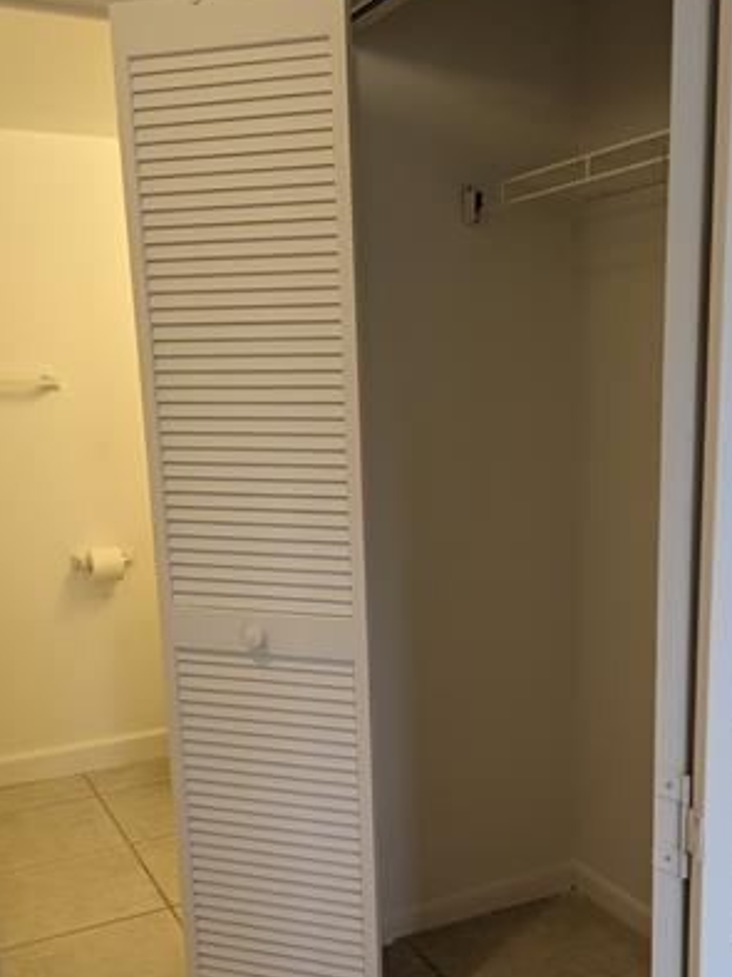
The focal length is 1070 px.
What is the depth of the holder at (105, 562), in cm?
367.5
